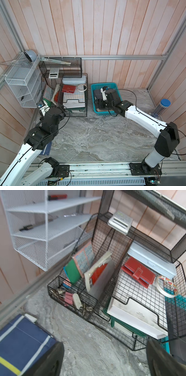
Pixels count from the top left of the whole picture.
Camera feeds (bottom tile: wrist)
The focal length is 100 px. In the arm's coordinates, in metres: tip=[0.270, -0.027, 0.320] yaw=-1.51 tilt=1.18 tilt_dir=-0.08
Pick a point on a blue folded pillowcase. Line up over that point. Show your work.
Blue folded pillowcase: at (7, 343)
Spot straight below the gripper: (73, 365)
Error right in the picture: about -0.195 m
Error up in the picture: about 0.044 m
Picture right, in the arm's axes = (cos(yaw), sin(yaw)) = (cos(-1.51), sin(-1.51)) = (0.061, -0.998)
Picture up, in the arm's axes = (-sin(yaw), cos(yaw)) = (0.998, 0.061)
Move = error right * picture right + error up * picture up = -0.195 * (0.061, -0.998) + 0.044 * (0.998, 0.061) = (0.032, 0.197) m
New position = tip + move = (0.270, -0.027) + (0.032, 0.197) = (0.302, 0.170) m
Distance to move = sqrt(0.032^2 + 0.197^2) = 0.200 m
Lined up before the move (within 0.02 m)? 0.200 >= 0.02, so no
